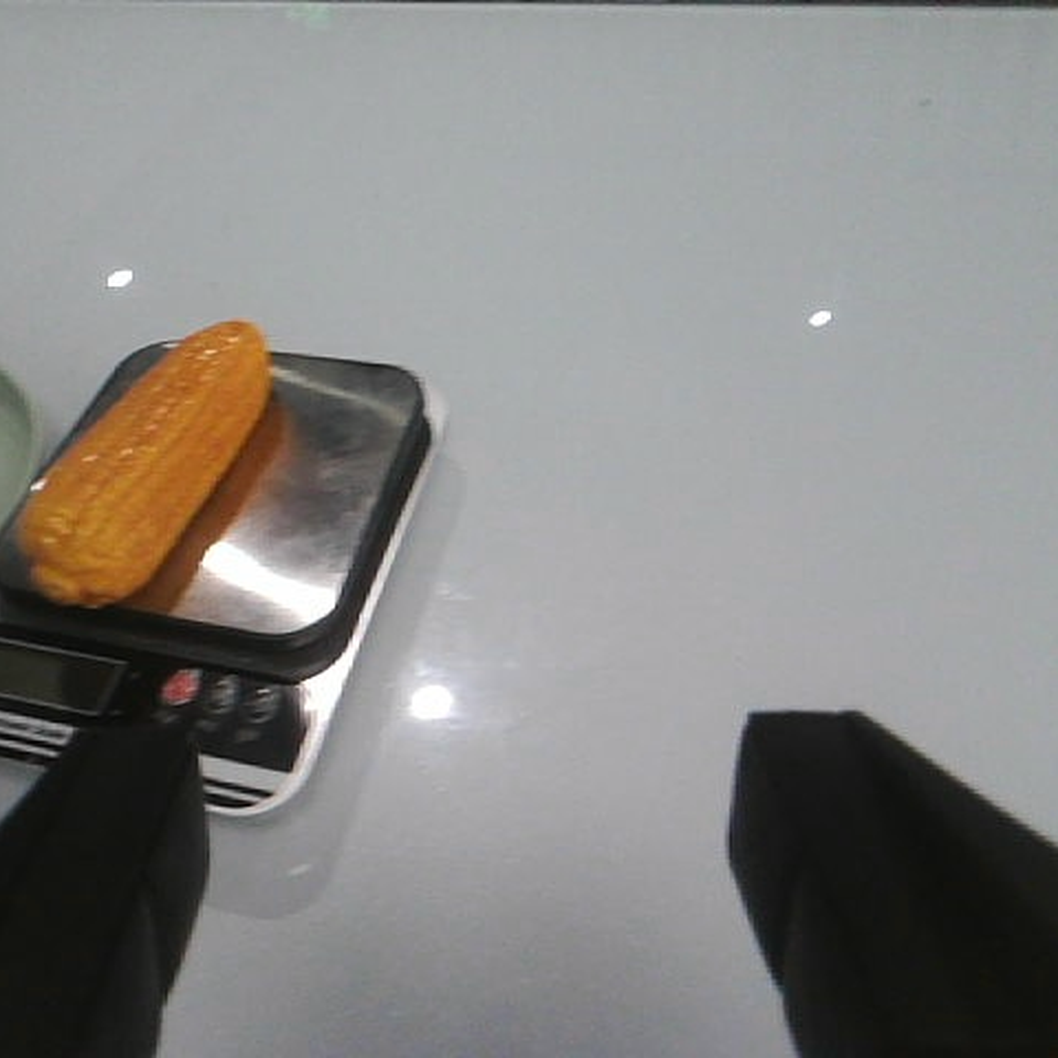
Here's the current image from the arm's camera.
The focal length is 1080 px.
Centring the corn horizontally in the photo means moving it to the right.
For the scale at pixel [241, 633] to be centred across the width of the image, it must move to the right.
